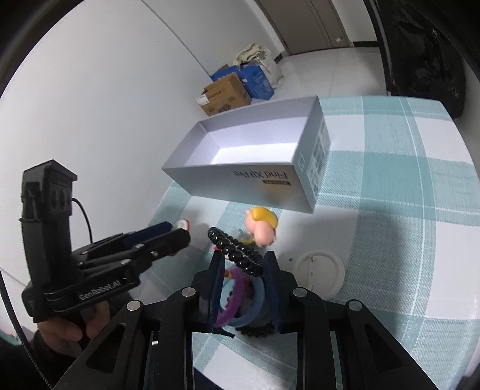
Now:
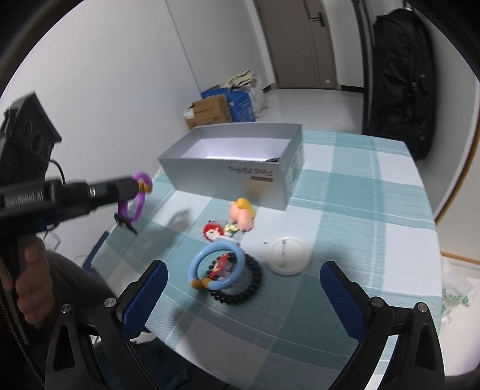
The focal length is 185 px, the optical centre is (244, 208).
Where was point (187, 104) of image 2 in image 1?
[199, 91]
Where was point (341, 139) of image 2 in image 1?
[369, 104]
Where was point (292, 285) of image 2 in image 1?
hidden
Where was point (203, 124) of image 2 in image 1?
[220, 106]
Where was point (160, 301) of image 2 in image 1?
hidden
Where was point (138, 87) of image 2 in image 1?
[142, 87]
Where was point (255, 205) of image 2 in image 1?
[277, 208]
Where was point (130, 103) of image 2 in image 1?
[138, 105]
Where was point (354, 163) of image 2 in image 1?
[390, 136]
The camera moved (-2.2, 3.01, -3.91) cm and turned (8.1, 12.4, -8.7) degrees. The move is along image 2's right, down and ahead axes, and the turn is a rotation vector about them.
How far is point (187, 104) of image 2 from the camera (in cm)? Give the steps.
In image 1: (199, 91)
Lens distortion: too large to triangulate
Depth: about 110.0 cm
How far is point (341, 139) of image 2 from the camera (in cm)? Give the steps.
In image 1: (369, 104)
Lens distortion: too large to triangulate
Depth: about 27.2 cm
